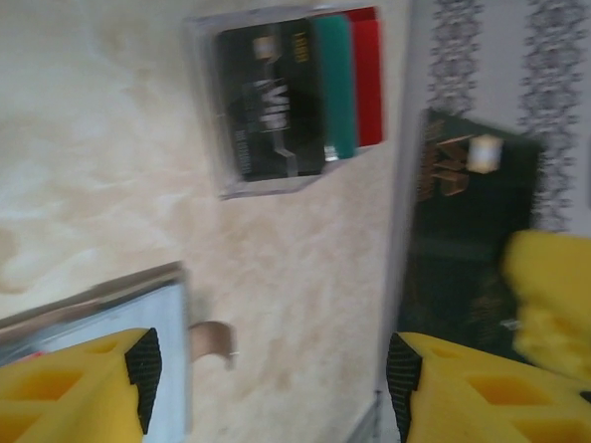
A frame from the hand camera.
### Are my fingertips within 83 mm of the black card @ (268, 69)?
No

